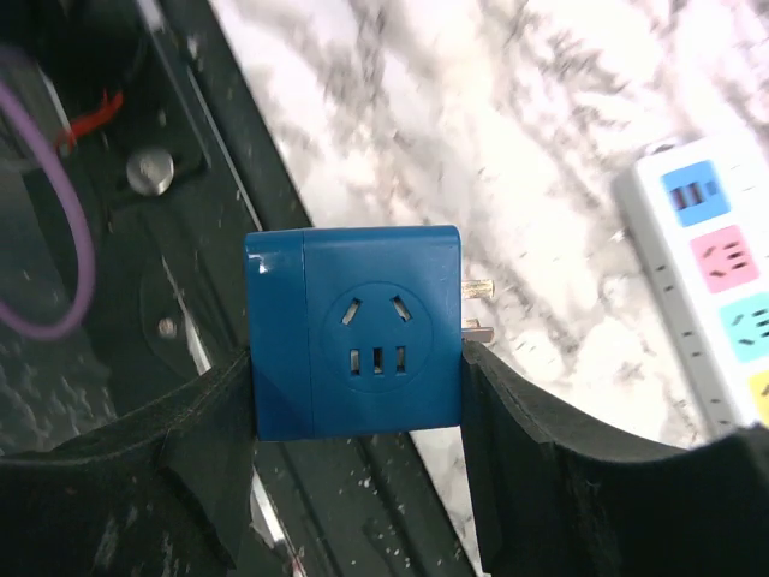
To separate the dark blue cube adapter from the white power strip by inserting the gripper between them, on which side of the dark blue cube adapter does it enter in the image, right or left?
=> right
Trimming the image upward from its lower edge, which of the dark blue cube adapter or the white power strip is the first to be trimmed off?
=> the dark blue cube adapter
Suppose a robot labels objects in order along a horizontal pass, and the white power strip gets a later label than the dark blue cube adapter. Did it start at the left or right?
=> left
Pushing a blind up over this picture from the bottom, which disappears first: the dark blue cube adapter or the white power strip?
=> the dark blue cube adapter
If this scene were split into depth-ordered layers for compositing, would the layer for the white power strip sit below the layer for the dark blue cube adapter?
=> yes
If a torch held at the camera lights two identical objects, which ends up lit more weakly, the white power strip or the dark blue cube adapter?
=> the white power strip
